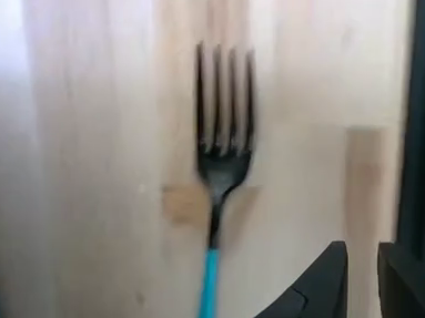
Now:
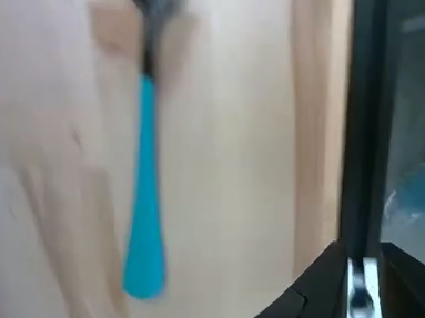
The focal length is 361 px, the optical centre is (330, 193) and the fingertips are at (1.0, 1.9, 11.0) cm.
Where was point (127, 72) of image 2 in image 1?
[193, 237]
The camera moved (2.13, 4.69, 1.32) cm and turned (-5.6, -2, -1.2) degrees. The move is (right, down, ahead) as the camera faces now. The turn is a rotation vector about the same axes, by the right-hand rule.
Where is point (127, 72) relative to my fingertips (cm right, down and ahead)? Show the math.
In image 1: (193, 237)
Lens distortion: small
Without the rotation = (193, 237) rotated by (5.6, 2, 1.2) degrees = (208, 198)
Parallax in y = 198 - 72 = 126 px
Pixels from centre = 198 - 193 = 5 px
Depth = (focal length * move down - pixels from centre * move ahead) / parallax = (361 * 4.69 - 5 * 1.32) / 126 = (1693.09 - 6.6) / 126 = 1686.49 / 126 = 13.4 cm
Right of the camera = (x - centre x) * depth / focal length = (127 - 330) * 13.4 / 361 = -7.5 cm
Down from the camera = (y - centre y) * depth / focal length = (72 - 193) * 13.4 / 361 = -4.5 cm
Offset = (right, down, depth) - fingertips = (-7.5, -4.5, 13.4) - (1.0, 1.9, 11.0) = (-8.5, -6.4, 2.4) cm
Between the fingers? no
